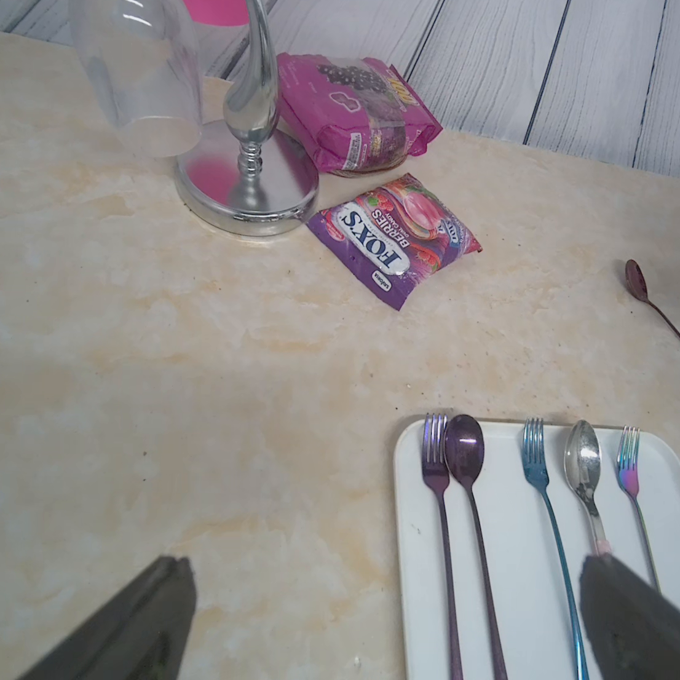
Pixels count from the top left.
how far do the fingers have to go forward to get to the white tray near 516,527 16.8 cm ahead.
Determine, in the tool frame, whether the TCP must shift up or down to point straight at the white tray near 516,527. In the gripper frame, pointing straight at the white tray near 516,527 requires the gripper to move down.
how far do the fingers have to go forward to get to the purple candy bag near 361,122 40.4 cm ahead.
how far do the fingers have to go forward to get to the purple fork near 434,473 18.3 cm ahead.
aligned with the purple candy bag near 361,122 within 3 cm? No.
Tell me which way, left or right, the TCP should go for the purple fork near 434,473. Right, I think.
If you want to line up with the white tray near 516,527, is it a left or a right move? Pretty sure it's right.
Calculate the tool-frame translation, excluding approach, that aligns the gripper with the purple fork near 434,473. You'd move 5.4 cm to the right and 16.2 cm down.
